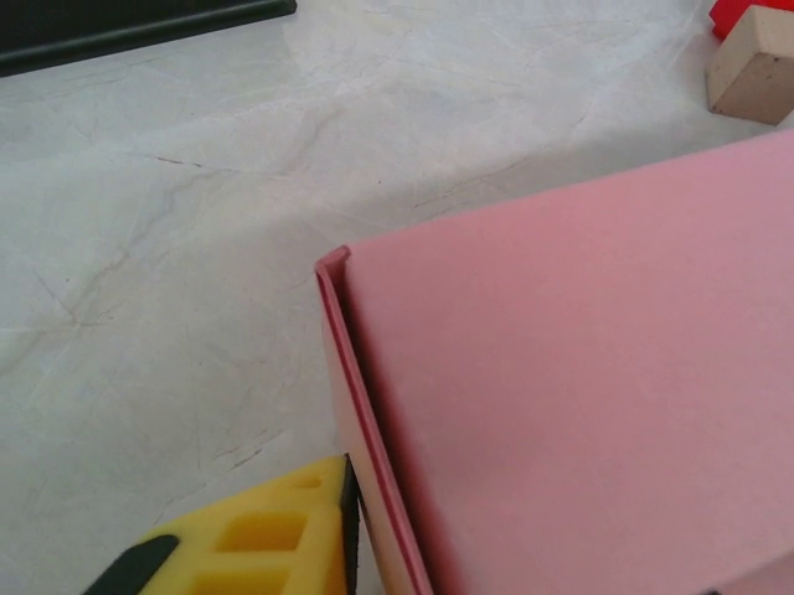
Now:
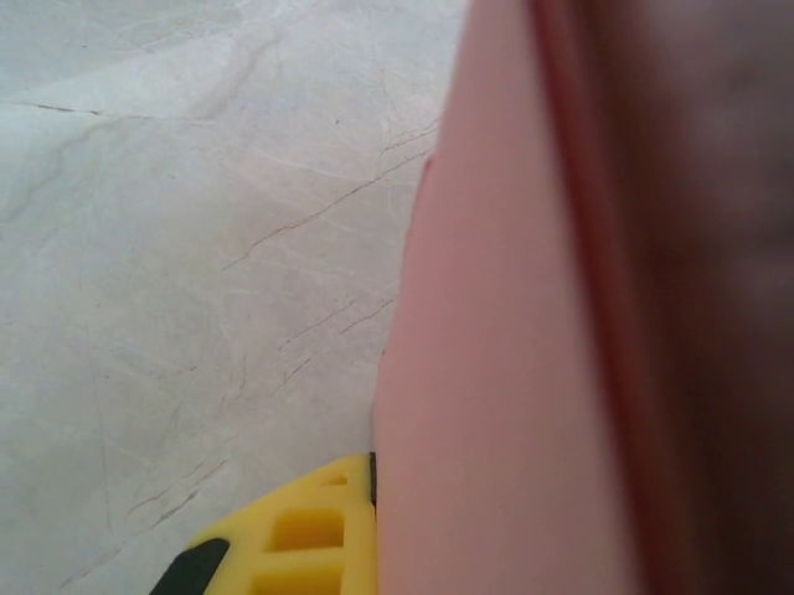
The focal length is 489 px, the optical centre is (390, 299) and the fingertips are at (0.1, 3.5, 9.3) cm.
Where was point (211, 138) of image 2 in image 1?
[283, 189]
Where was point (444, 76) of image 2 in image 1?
[466, 151]
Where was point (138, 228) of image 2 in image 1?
[227, 255]
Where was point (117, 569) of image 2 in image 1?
[203, 497]
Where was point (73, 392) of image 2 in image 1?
[177, 371]
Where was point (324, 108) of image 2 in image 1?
[370, 170]
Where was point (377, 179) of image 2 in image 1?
[408, 229]
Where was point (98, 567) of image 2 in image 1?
[191, 494]
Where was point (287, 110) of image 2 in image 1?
[341, 171]
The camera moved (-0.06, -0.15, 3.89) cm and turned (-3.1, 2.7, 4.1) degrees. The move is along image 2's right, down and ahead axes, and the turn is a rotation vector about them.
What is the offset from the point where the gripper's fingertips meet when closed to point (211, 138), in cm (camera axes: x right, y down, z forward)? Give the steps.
Match in image 1: (283, 189)
Lens distortion: small
Corrected for the turn = (283, 189) rotated by (3.1, -2.7, -4.1) degrees = (248, 168)
Shift in x = 248 - 211 = 37 px
Pixels from centre = 248 - 390 = -142 px
Depth = (focal length * move right - pixels from centre * move ahead) / shift = (489 * (-0.06) - (-142) * 3.89) / 37 = (-29.34 - (-552.38)) / 37 = 523.04 / 37 = 14.1 cm
Right of the camera = (x - centre x) * depth / focal length = (211 - 390) * 14.1 / 489 = -5.2 cm
Down from the camera = (y - centre y) * depth / focal length = (138 - 299) * 14.1 / 489 = -4.6 cm
From the fingertips = (right, down, depth) - fingertips = (-5.2, -4.6, 14.1) - (0.1, 3.5, 9.3) = (-5.3, -8.1, 4.8) cm
If I closed now, would that point be between the fingertips? no
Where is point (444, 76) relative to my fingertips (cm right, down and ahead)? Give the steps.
Match in image 1: (466, 151)
Lens distortion: small
Corrected for the turn = (466, 151) rotated by (3.1, -2.7, -4.1) degrees = (432, 118)
Shift in y = 118 - 76 = 42 px
Pixels from centre = 118 - 299 = -181 px
Depth = (focal length * move down - pixels from centre * move ahead) / shift = (489 * (-0.15) - (-181) * 3.89) / 42 = (-73.35 - (-704.09)) / 42 = 630.74 / 42 = 15.0 cm
Right of the camera = (x - centre x) * depth / focal length = (444 - 390) * 15.0 / 489 = 1.7 cm
Down from the camera = (y - centre y) * depth / focal length = (76 - 299) * 15.0 / 489 = -6.8 cm
From the fingertips = (right, down, depth) - fingertips = (1.7, -6.8, 15.0) - (0.1, 3.5, 9.3) = (1.6, -10.3, 5.7) cm
If I closed now, would that point be between the fingertips? no
